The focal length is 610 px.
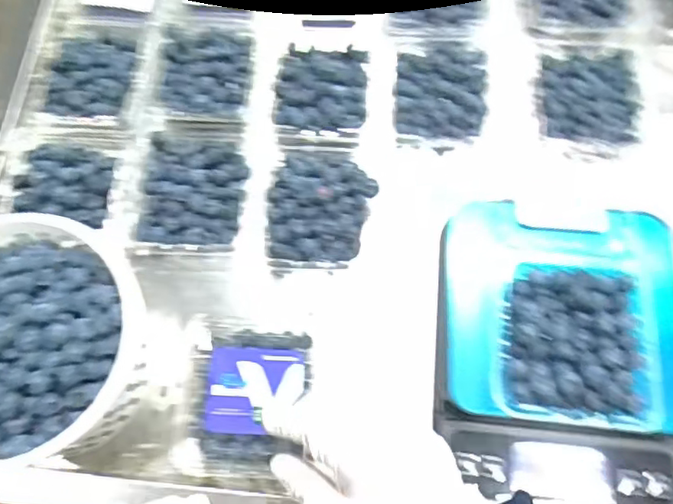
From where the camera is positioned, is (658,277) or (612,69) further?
(612,69)

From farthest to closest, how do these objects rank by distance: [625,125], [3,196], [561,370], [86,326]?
[625,125] → [3,196] → [561,370] → [86,326]

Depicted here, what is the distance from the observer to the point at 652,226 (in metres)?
0.525

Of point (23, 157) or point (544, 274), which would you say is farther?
point (23, 157)

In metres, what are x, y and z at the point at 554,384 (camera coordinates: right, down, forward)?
(0.156, 0.096, 0.451)

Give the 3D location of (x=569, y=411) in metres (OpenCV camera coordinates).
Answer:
(0.166, 0.115, 0.449)

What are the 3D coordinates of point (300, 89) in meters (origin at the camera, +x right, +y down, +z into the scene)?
(-0.034, -0.155, 0.578)

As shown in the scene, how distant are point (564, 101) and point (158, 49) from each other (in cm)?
40.0

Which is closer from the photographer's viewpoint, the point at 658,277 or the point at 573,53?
the point at 658,277

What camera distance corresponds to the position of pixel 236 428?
1.525 ft

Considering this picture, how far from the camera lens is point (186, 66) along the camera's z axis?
596 millimetres

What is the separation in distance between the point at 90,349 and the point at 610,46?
1.872 feet

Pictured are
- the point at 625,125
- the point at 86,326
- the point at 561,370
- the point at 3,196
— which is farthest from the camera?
the point at 625,125

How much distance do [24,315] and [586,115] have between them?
0.517 meters

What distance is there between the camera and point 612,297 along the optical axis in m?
0.475

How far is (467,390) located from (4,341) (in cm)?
33.9

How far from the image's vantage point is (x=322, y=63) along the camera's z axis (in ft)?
1.921

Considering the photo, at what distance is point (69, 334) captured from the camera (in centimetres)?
41.6

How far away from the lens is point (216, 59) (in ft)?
1.960

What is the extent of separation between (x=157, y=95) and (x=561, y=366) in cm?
44.0

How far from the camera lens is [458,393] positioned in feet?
1.551

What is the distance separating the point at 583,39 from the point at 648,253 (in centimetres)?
25.4

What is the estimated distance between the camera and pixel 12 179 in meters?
0.551
